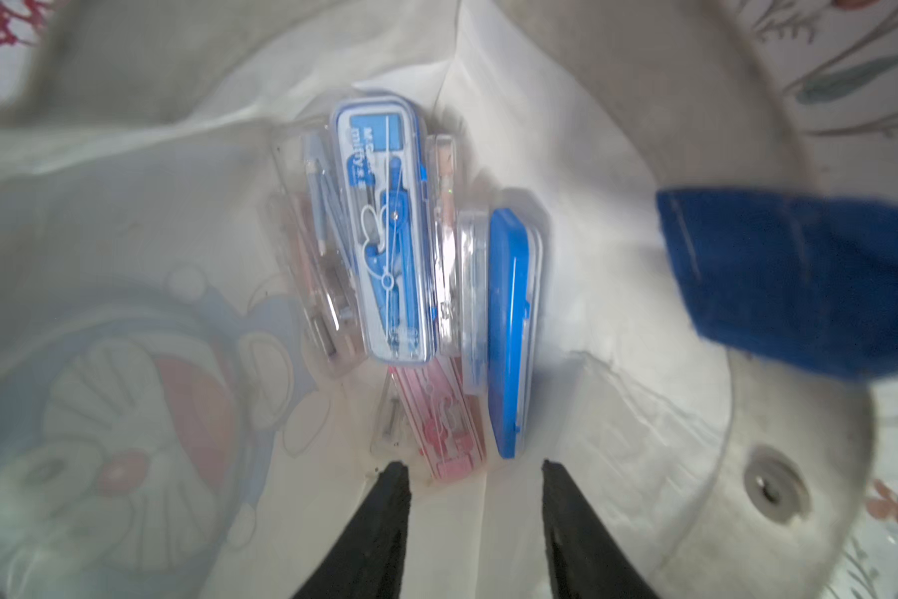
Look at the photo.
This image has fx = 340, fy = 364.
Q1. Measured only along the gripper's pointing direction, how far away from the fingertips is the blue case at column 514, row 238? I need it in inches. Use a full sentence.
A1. The axial distance from the jaws to the blue case at column 514, row 238 is 4.0 inches.

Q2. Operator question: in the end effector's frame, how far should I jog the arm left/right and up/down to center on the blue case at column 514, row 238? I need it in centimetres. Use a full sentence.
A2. The sideways and vertical offset from the gripper's axis to the blue case at column 514, row 238 is 1.8 centimetres to the right and 3.6 centimetres up.

